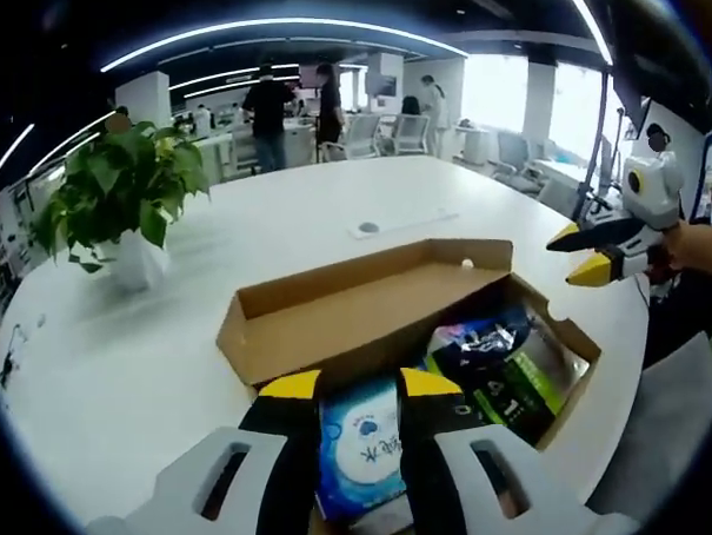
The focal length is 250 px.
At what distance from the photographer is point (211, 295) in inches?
13.83

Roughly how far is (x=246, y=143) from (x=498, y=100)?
15.635 ft

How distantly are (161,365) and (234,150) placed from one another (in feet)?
9.51

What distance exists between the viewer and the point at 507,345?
187mm

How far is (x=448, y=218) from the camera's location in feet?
1.85

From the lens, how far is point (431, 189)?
733 mm

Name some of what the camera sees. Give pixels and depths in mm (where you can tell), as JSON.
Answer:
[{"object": "blue-and-white soft pack", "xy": [360, 444], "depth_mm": 167}, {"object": "open shoe box", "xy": [364, 323]}]

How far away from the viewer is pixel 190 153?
35.8 centimetres

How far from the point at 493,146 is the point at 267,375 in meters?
5.18

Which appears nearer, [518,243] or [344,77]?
[518,243]

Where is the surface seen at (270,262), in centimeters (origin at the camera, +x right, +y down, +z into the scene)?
(-15.2, -0.9, 42.3)

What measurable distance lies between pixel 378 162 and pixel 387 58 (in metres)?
5.86

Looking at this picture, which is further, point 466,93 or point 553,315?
point 466,93

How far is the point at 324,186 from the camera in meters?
0.73

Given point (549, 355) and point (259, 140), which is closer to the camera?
point (549, 355)

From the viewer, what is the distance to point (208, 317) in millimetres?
313

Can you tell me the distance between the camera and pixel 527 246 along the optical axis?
1.538 ft

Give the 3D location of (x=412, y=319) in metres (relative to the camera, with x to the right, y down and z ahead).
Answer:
(0.048, 0.045, 0.205)
